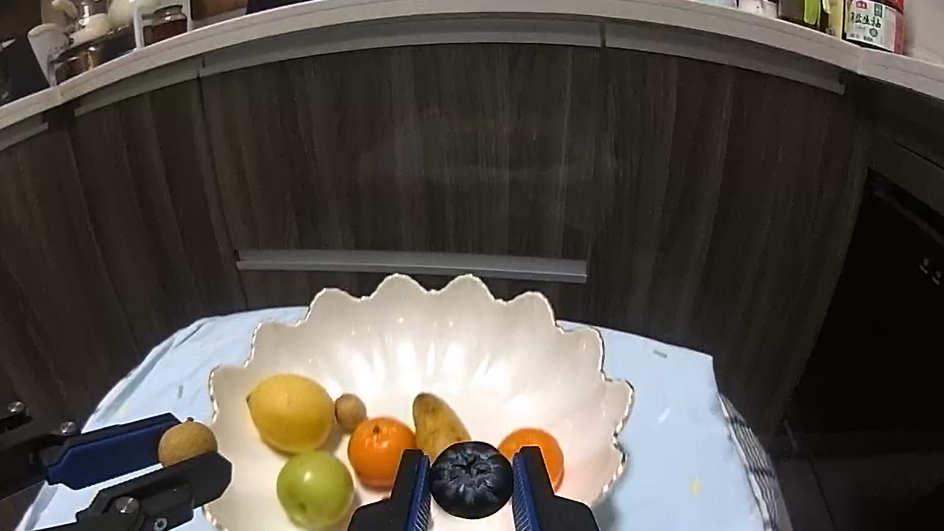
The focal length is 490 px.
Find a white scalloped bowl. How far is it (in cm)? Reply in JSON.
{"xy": [503, 362], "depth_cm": 38.8}
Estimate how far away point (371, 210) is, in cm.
68.4
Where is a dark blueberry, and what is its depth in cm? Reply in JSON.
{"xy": [472, 480], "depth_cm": 11.4}
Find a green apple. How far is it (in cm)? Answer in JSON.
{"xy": [314, 483], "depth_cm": 26.5}
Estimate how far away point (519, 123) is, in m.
0.582
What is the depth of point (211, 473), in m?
0.143
